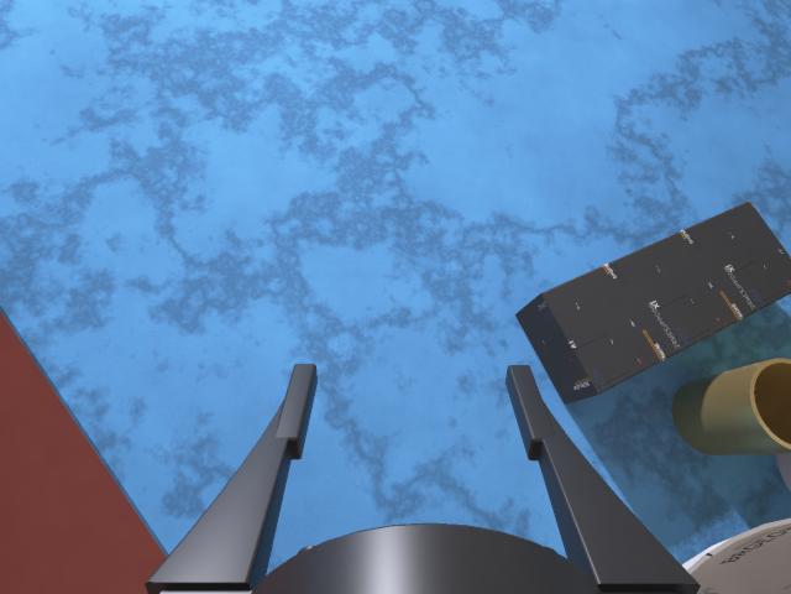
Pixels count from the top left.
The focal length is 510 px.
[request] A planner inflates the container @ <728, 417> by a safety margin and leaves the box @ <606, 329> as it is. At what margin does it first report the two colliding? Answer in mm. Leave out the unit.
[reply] 19
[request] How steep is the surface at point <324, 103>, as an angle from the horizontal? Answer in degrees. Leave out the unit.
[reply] 0
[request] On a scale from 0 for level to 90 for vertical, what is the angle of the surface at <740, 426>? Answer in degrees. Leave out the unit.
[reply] 90
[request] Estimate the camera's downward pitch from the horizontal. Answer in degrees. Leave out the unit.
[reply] 69
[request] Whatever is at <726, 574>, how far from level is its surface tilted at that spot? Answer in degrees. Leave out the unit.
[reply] 58
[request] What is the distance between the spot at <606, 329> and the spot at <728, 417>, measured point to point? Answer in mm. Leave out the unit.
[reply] 66
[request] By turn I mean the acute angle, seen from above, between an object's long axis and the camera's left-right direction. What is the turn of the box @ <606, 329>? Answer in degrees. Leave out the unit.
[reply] 26
